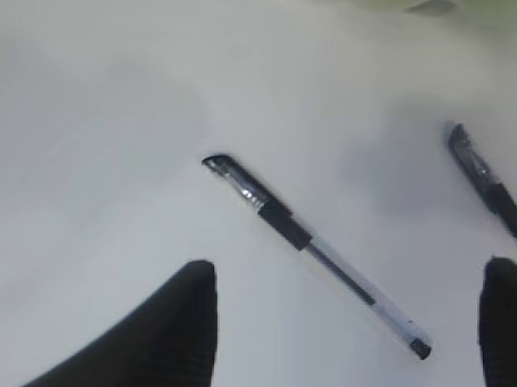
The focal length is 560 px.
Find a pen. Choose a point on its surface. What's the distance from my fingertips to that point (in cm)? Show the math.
Where the fingertips would meet: pixel (349, 299), depth ≈ 12.0 cm
Pen: pixel (273, 211), depth ≈ 28.7 cm
Forward = object depth - fingertip depth = 28.7 - 12.0 = 16.7 cm
Right of the fingertips ≈ -3.6 cm
Down from the fingertips ≈ -0.1 cm
Straight-line distance = √(forward² + right² + down²) = √(16.7² + (-3.6)² + (-0.1)²) = 17.1 cm
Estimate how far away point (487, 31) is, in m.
0.327
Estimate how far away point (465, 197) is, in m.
0.307
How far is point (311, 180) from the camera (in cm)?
29.7
